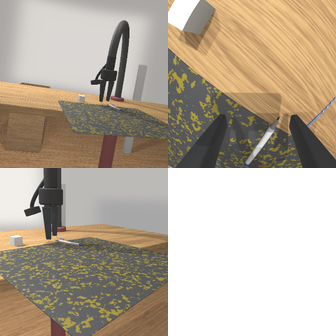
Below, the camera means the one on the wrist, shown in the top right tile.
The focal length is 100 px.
[request] how far is the drill bit off the gripper centerline, left or right? A rough figure will do.
[reply] Roughly 79 millimeters to the right.
[request] What translation, sideways and vertical only, points the jaws at the pen? A rough figure will do.
[reply] Needs 4 millimeters to the right and 45 millimeters down to point at the pen.
[request] Say the depth of the drill bit. A rough figure will do.
[reply] It's 117 millimeters away.
